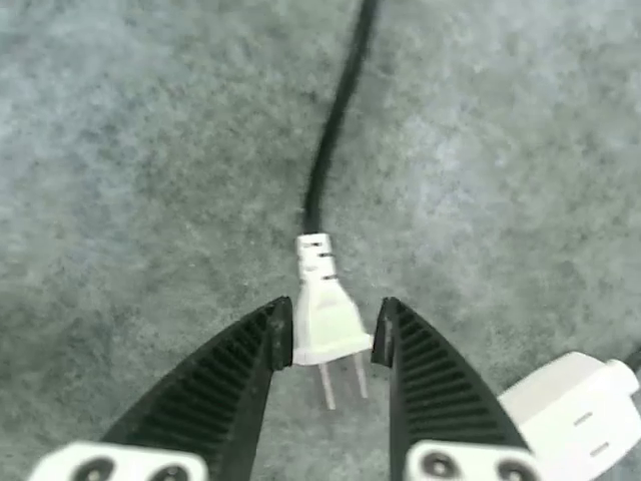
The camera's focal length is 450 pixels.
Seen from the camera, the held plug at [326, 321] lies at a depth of 14 cm.
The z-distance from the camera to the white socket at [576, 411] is 15 cm.
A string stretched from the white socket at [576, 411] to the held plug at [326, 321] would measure 9 cm.
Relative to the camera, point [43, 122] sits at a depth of 15 cm.
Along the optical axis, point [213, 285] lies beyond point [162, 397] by 7 cm.
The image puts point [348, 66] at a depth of 16 cm.
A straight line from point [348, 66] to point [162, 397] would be 12 cm long.
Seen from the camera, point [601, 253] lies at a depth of 17 cm.
